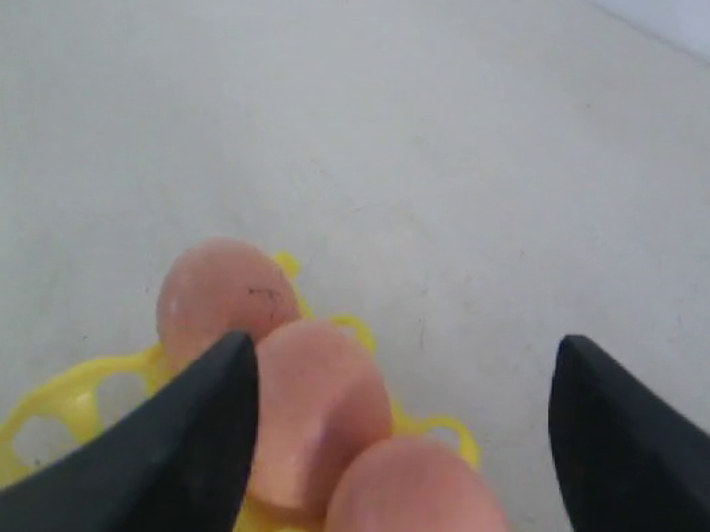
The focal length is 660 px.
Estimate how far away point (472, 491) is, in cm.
15.6
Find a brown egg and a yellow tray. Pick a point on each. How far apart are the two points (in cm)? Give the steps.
Brown egg: pixel (222, 288), depth: about 19.2 cm
Yellow tray: pixel (68, 399), depth: about 20.9 cm
Offset across the image: about 6.5 cm
Depth offset = 20.9 - 19.2 = 1.7 cm
Distance = sqrt(offset across the image^2 + depth offset^2) = sqrt(6.5^2 + 1.7^2) = 6.7 cm
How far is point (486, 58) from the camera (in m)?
0.433
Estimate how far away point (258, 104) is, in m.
0.397
